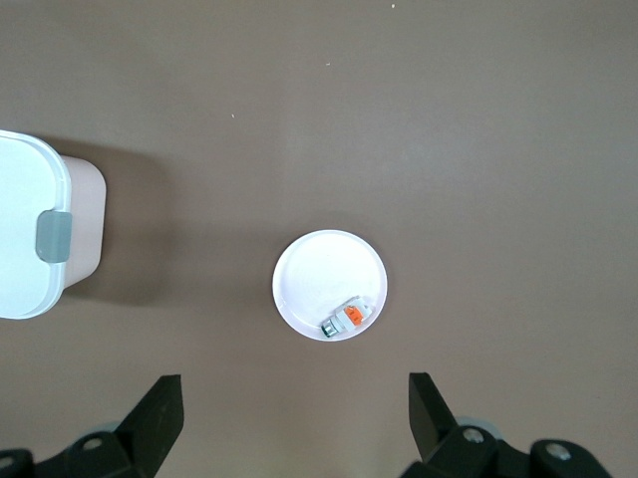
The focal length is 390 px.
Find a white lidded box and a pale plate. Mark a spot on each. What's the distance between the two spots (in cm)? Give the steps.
White lidded box: pixel (24, 199), depth ≈ 47.3 cm
Pale plate: pixel (319, 265), depth ≈ 62.7 cm
Offset across the image ≈ 37.6 cm
Depth offset = 62.7 − 47.3 = 15.4 cm
Distance = √(offset across the image² + depth offset²) = √(37.6² + 15.4²) = 40.6 cm
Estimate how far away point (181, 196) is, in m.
0.624
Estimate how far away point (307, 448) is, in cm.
68.1
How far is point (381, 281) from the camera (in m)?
0.628
